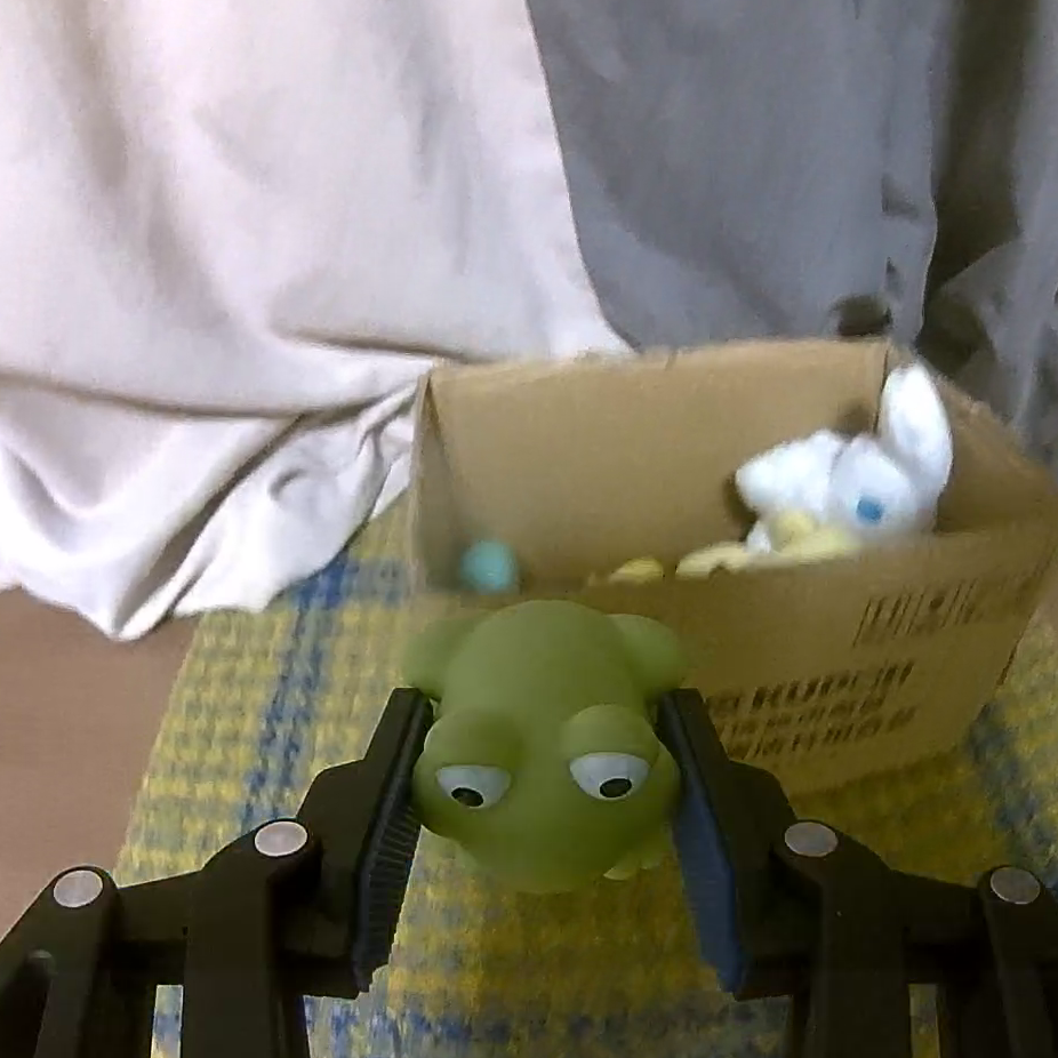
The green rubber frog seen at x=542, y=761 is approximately 32 mm in width.
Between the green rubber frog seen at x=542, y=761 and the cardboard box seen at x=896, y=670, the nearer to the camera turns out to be the green rubber frog.
